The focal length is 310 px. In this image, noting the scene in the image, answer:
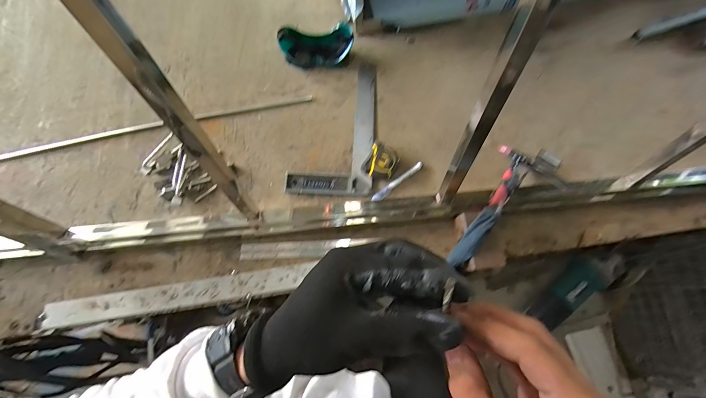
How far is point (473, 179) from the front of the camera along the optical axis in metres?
0.68

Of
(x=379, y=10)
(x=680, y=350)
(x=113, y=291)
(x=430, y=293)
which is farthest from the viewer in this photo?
(x=680, y=350)

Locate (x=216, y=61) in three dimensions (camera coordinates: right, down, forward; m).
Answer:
(-0.345, -0.349, 0.782)

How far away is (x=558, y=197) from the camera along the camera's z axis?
63.0 centimetres

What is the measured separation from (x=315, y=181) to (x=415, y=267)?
19.51 inches

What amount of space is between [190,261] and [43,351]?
0.74 meters

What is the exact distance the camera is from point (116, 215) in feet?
2.19

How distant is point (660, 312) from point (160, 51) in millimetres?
1860

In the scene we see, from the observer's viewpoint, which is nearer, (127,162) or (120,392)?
(120,392)

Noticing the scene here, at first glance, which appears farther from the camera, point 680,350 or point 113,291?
point 680,350

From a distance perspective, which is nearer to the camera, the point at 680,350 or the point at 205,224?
the point at 205,224

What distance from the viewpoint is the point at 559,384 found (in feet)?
0.54

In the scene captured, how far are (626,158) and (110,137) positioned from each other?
1183mm

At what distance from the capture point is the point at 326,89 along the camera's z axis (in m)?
0.76

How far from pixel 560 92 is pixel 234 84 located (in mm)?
790

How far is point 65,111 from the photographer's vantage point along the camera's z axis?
72.3cm

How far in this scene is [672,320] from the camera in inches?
43.87

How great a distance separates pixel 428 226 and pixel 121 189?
0.68 metres

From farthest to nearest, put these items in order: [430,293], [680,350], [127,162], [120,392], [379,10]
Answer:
[680,350]
[379,10]
[127,162]
[120,392]
[430,293]

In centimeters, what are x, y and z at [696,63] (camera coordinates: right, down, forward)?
(86.4, -34.0, 77.5)

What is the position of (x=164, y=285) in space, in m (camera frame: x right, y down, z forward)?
(-0.379, 0.174, 0.620)

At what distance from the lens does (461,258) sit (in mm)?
574

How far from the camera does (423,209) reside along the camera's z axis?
625 mm
